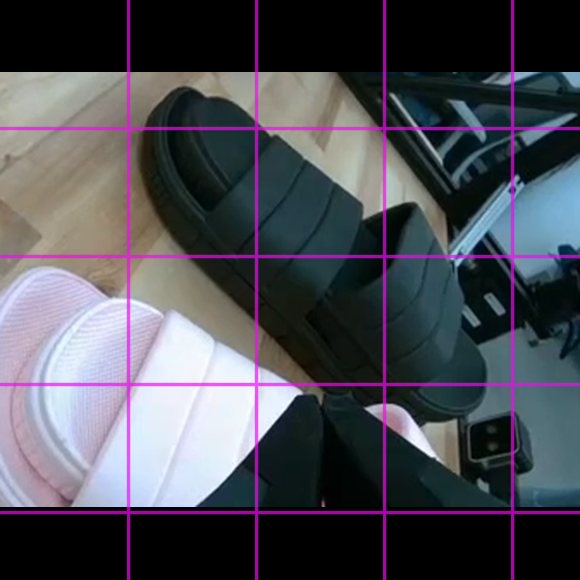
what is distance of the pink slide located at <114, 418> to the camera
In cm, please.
~18.8 cm

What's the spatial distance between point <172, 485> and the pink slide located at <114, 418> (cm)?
~3.1 cm

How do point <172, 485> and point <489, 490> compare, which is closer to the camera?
point <172, 485>

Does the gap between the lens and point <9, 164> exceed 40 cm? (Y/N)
N

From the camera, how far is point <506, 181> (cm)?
~78.4 cm

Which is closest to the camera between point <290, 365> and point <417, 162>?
point <290, 365>

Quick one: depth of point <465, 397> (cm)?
~38.9 cm

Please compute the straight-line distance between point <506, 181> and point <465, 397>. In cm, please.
~48.5 cm

